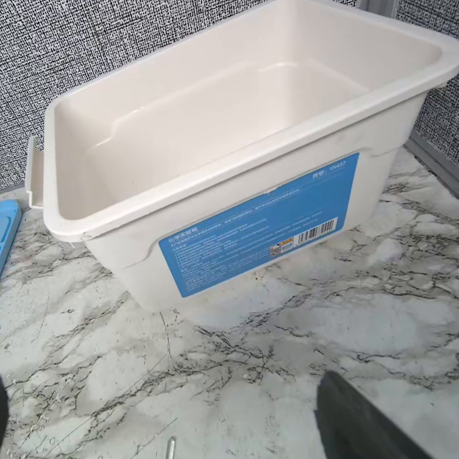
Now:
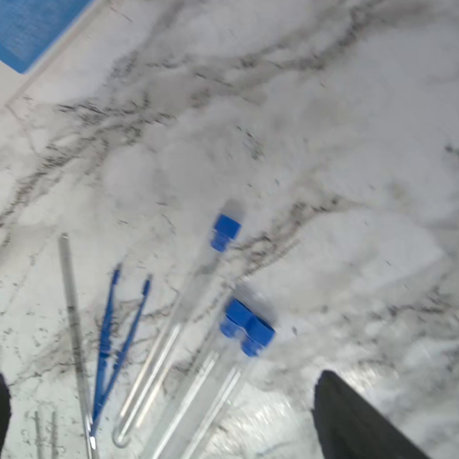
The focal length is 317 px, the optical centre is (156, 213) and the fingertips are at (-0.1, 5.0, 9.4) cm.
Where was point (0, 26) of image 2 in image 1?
[189, 271]
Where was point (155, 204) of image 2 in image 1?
[263, 447]
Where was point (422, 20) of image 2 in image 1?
out of view
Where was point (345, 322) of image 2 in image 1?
out of view
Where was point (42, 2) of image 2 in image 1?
[218, 266]
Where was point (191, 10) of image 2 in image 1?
[317, 301]
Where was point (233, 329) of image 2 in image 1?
out of view
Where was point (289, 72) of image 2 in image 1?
[400, 381]
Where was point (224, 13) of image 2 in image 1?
[343, 313]
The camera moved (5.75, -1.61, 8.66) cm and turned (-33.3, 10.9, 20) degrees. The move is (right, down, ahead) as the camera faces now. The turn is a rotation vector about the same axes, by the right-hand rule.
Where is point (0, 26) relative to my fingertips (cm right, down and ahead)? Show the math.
In image 1: (189, 271)
Lens distortion: small
Without the rotation = (189, 271) rotated by (33.3, -10.9, -20) degrees = (113, 77)
Disparity in x = 113 − 0 = 113 px
Pixels from centre = 113 − 156 = -43 px
Depth = (focal length × move right − pixels from centre × move ahead) / disparity = (317 × 5.75 − (-43) × 8.66) / 113 = (1822.75 − (-372.38)) / 113 = 2195.13 / 113 = 19.4 cm
Right of the camera ≈ -9.5 cm
Down from the camera ≈ -10.7 cm
From the fingertips = (right, down, depth) − fingertips = (-9.5, -10.7, 19.4) − (-0.1, 5.0, 9.4) = (-9.4, -15.7, 10.0) cm
Between the fingers? no
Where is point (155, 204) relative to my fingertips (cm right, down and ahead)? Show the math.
In image 1: (263, 447)
Lens distortion: small
Without the rotation = (263, 447) rotated by (33.3, -10.9, -20) degrees = (216, 200)
Disparity in x = 216 − 155 = 61 px
Pixels from centre = 216 − 156 = 60 px
Depth = (focal length × move right − pixels from centre × move ahead) / disparity = (317 × 5.75 − 60 × 8.66) / 61 = (1822.75 − 519.6) / 61 = 1303.15 / 61 = 21.4 cm
Right of the camera = (x − centre x) × depth / focal length = (155 − 156) × 21.4 / 317 = -0.1 cm
Down from the camera = (y − centre y) × depth / focal length = (204 − 213) × 21.4 / 317 = -0.6 cm
From the fingertips = (right, down, depth) − fingertips = (-0.1, -0.6, 21.4) − (-0.1, 5.0, 9.4) = (0.0, -5.6, 12.0) cm
Between the fingers? no
